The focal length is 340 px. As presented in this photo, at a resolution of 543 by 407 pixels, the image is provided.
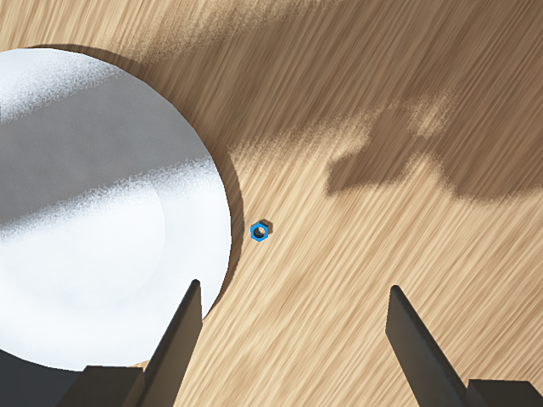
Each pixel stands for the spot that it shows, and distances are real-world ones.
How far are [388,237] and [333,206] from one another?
0.049m

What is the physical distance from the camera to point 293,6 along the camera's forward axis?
0.217m

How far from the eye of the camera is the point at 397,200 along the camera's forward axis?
24.8 centimetres

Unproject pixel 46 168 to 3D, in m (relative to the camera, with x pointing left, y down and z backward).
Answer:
(0.163, -0.025, -0.242)

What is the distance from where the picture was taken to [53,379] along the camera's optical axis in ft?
4.229

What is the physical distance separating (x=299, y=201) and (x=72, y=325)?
0.677 feet

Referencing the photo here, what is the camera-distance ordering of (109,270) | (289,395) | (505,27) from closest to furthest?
(505,27), (109,270), (289,395)

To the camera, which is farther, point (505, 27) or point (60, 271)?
point (60, 271)

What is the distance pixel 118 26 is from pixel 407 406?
37.4cm

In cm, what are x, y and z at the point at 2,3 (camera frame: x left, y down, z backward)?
(17.7, -13.1, -22.0)

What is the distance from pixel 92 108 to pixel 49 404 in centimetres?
157.8

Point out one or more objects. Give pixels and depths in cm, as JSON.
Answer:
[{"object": "nut", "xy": [258, 236], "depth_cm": 25.2}, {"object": "plate", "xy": [99, 212], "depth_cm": 24.9}]

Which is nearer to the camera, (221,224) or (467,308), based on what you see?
(221,224)

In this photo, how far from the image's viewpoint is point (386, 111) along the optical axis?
0.232 meters

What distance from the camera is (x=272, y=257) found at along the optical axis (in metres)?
0.260

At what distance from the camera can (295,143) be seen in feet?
0.783

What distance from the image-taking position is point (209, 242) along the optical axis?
244mm

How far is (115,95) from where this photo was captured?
0.722 feet
